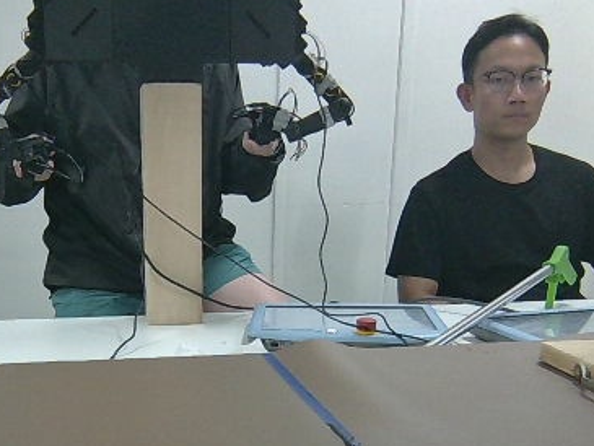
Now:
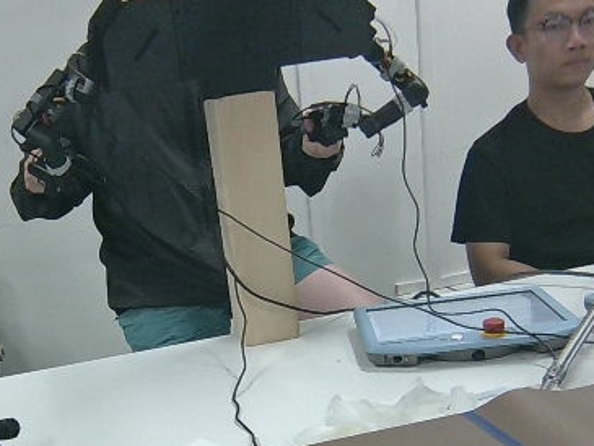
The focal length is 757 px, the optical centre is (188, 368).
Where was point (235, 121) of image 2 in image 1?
[161, 107]
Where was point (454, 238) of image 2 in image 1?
[389, 270]
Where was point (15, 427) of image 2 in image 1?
out of view
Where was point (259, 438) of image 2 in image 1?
hidden
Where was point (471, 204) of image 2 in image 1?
[406, 239]
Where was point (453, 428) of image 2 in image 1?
[244, 360]
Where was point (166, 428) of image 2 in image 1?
hidden
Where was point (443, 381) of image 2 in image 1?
hidden
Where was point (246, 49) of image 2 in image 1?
[177, 41]
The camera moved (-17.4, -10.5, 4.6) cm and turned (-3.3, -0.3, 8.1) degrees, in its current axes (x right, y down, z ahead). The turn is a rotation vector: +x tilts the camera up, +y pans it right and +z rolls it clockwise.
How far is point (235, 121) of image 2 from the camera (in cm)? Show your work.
Same point in image 1: (161, 107)
Lens distortion: small
Without the rotation = (161, 107) rotated by (3.3, 0.3, -8.1) degrees = (124, 64)
Disparity in x = 124 - 235 = -111 px
Pixels from centre = 124 - 188 = -64 px
Depth = (focal length · move right - pixels from centre · move ahead) / disparity = (757 · (-17.4) - (-64) · 4.6) / (-111) = (-13171.8 - (-294.4)) / (-111) = -12877.4 / (-111) = 116.0 cm
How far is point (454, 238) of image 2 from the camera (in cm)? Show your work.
Same point in image 1: (389, 270)
Lens distortion: small
Without the rotation = (389, 270) rotated by (3.3, 0.3, -8.1) degrees = (376, 197)
Disparity in x = 376 - 454 = -78 px
Pixels from centre = 376 - 188 = 188 px
Depth = (focal length · move right - pixels from centre · move ahead) / disparity = (757 · (-17.4) - 188 · 4.6) / (-78) = (-13171.8 - 864.8) / (-78) = -14036.6 / (-78) = 180.0 cm
